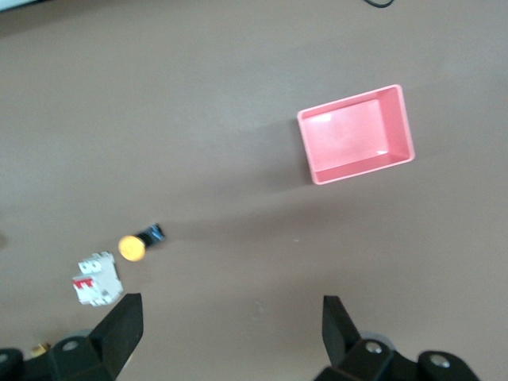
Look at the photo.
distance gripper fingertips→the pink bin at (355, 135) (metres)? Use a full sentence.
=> Measured from the fingertips, the pink bin at (355, 135) is 0.406 metres away.
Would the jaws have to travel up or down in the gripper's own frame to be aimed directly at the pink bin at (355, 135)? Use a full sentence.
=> In the end effector's frame, the vertical direction toward the pink bin at (355, 135) is up.
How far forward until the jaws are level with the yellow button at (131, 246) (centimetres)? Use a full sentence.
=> Projected onto the approach axis, the distance from the fingertips to the yellow button at (131, 246) comes to 30.3 centimetres.
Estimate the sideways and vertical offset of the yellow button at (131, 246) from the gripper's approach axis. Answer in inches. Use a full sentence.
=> Aligning the claw with the yellow button at (131, 246) in the gripper's frame takes 7.0 inches left and 2.3 inches down.
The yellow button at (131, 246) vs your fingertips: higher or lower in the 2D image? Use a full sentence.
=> The yellow button at (131, 246) is higher in the 2D image.
